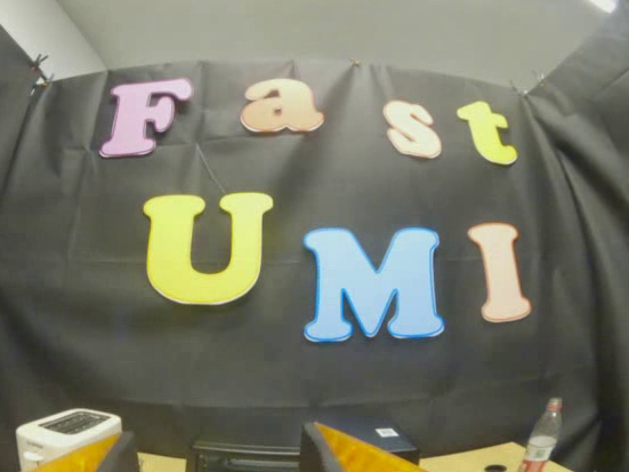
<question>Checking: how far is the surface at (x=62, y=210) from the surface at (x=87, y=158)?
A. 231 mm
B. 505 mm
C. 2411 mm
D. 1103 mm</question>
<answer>A.</answer>
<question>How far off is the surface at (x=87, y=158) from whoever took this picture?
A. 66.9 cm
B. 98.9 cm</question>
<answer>B.</answer>
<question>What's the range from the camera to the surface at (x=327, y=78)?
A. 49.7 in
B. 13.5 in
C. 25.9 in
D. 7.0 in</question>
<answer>A.</answer>
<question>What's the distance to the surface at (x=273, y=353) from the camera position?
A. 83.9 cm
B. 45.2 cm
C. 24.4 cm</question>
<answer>A.</answer>
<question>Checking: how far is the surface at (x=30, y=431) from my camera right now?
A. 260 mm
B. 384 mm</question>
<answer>B.</answer>
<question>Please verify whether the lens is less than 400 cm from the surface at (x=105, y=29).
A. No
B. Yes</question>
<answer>B.</answer>
